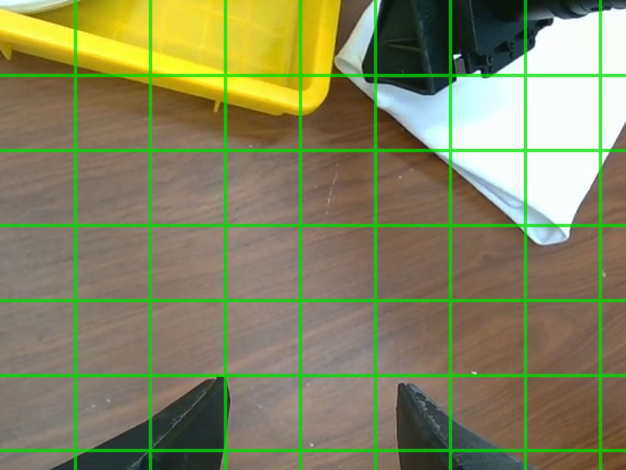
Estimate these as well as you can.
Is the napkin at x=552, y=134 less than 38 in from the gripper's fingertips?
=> yes
